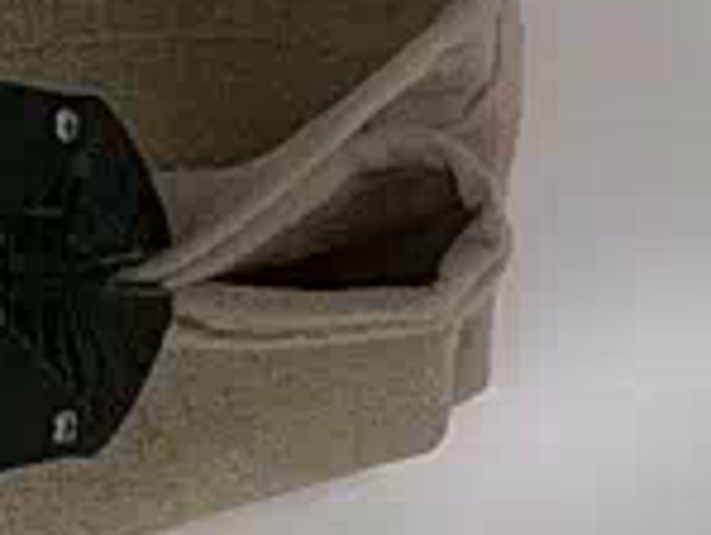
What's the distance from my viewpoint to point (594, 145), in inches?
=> About 15.2 in from the camera.
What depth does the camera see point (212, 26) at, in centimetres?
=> Around 29.4 cm.
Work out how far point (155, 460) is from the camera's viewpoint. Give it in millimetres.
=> Depth: 295 mm.
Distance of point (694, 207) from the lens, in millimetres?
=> Point (694, 207) sits about 416 mm away.
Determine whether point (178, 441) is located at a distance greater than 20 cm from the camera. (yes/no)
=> Yes
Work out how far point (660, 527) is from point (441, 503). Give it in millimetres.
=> roughly 121 mm
